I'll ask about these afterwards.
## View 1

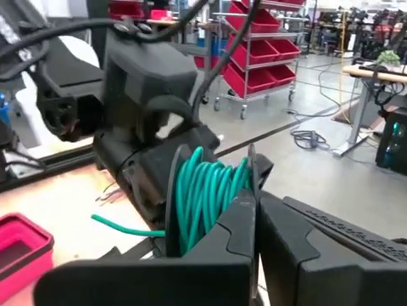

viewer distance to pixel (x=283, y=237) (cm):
6.8
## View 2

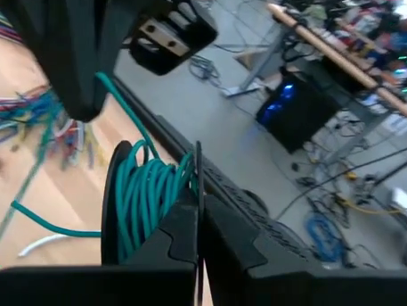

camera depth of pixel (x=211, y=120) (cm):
217.9
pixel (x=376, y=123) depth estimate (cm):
227.6
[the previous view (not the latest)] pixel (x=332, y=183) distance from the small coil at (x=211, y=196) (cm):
214.9
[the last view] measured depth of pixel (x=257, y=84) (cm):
312.8
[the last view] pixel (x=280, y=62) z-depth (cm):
247.4
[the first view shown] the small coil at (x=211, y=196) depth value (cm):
11.0
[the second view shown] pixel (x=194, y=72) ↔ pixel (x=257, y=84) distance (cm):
85.3
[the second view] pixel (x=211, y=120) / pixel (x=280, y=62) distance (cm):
81.9
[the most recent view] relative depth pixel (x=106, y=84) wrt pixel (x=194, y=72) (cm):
-246.2
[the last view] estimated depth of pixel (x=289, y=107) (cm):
238.7
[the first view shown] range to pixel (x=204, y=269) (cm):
3.5
